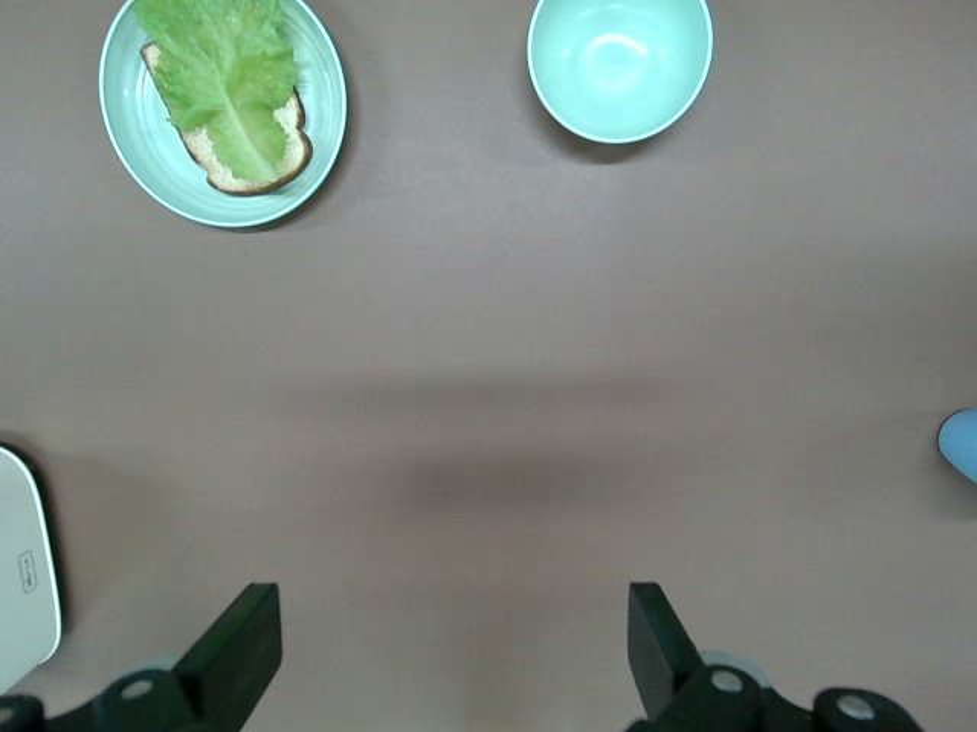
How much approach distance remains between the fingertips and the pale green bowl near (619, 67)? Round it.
33 cm.
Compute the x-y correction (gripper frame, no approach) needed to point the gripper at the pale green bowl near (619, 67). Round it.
Right: 11 cm; up: 28 cm.
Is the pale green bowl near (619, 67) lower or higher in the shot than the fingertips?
Higher.
